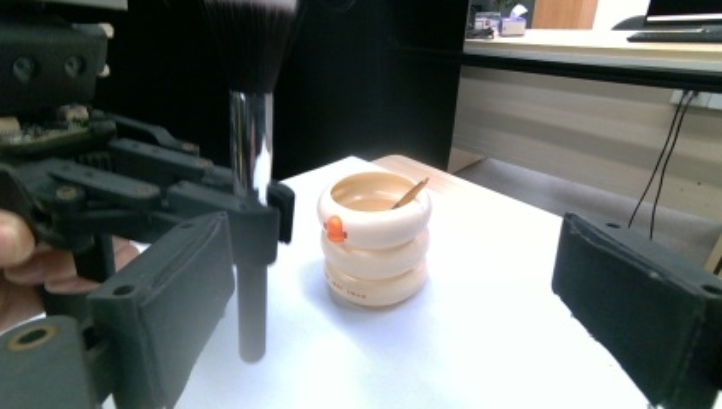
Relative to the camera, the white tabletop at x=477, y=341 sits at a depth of 1.0 feet.
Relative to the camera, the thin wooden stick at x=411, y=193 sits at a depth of 1.0 feet.
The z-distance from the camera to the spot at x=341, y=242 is 1.0 feet.
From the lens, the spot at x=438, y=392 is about 0.9 feet away.
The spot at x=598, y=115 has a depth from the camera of 4.2 feet.
